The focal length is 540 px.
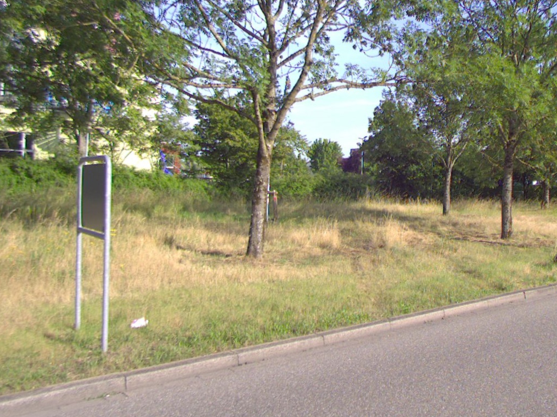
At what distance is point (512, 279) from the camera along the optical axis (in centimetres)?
843

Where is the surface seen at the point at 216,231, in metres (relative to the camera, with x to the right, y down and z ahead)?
(-1.58, 0.57, 14.65)

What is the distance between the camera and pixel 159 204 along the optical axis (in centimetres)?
1936

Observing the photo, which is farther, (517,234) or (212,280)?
(517,234)

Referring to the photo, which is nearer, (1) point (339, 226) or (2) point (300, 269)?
(2) point (300, 269)

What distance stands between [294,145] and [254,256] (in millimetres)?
24138

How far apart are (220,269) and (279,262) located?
208 cm

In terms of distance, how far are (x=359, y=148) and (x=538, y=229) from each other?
73.4 feet

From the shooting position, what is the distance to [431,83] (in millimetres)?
11671

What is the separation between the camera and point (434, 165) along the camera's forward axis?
4107 cm

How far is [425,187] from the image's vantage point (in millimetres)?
39855

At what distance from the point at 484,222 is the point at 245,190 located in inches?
621

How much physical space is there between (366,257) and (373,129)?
27.8m

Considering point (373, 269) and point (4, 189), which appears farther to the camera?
point (4, 189)

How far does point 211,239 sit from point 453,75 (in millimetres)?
6920

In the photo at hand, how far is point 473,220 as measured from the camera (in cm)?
2057

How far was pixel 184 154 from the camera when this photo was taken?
34.4 m

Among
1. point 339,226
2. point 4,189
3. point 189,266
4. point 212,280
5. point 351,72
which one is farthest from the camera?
point 4,189

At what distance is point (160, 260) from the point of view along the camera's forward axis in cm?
1031

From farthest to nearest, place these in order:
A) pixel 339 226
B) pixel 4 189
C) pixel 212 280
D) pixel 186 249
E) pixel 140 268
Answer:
pixel 4 189
pixel 339 226
pixel 186 249
pixel 140 268
pixel 212 280

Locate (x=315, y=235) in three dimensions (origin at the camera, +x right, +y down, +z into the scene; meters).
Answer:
(0.96, 0.66, 13.94)

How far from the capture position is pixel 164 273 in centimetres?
913

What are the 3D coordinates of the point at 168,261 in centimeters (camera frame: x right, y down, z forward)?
(-196, 92, 1025)
